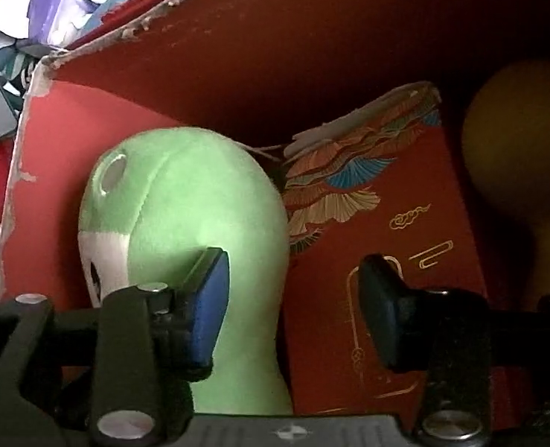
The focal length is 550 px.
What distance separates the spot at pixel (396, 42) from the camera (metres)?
0.166 m
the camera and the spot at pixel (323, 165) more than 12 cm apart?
yep
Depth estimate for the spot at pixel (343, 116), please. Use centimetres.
21.2 cm
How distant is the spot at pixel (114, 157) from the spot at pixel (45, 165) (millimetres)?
56 mm
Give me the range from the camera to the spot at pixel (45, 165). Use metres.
0.219 m
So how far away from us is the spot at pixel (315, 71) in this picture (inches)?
7.6 in
